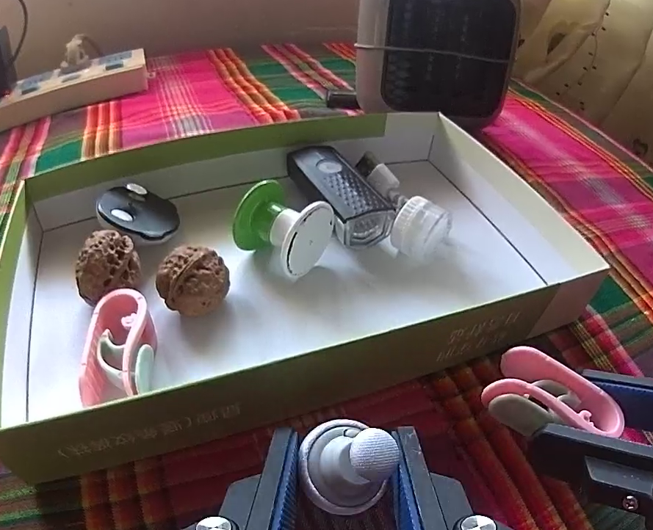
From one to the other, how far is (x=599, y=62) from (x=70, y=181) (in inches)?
30.60

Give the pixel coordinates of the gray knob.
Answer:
(344,464)

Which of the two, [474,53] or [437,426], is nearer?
[437,426]

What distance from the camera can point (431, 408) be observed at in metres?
0.15

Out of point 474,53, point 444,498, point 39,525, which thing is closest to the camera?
point 444,498

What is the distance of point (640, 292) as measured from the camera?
214 millimetres

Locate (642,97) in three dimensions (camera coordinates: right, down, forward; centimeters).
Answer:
(58.1, -33.9, 65.8)

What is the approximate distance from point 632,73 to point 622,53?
3.7cm

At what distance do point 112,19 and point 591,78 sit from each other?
0.72 metres

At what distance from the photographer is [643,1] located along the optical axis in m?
0.50

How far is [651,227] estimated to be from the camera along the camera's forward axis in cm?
27.1

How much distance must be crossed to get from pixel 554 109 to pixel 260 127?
0.37 m

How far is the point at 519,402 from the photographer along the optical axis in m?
0.12

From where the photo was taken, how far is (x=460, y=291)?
197 millimetres

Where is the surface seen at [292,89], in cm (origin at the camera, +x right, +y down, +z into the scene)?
(-3.0, -15.6, 37.8)

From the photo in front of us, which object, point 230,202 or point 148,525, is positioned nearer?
point 148,525

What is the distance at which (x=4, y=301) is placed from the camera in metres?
0.14

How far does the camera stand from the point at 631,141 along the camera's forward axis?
2.443ft
